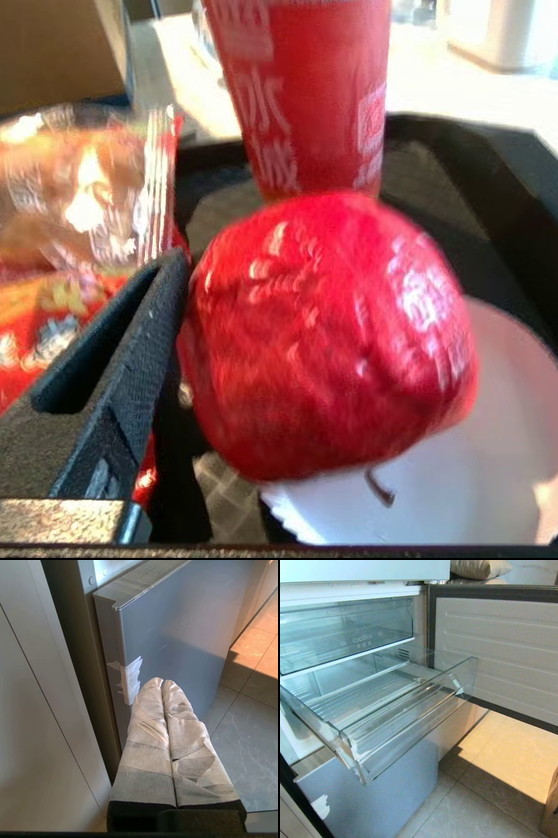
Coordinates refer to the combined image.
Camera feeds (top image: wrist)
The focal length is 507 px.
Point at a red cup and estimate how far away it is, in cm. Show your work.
Position in the image: (308, 93)
Endpoints: (231, 100), (385, 100)
Span in pixels = 385 − 231 = 154 px
Actual span ≈ 6.2 cm
Distance = focal length × actual span ÷ span in pixels = 507 × 6.2 ÷ 154 = 20.4 cm
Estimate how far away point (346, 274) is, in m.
0.110
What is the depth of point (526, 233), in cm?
22.5
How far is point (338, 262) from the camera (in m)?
0.112
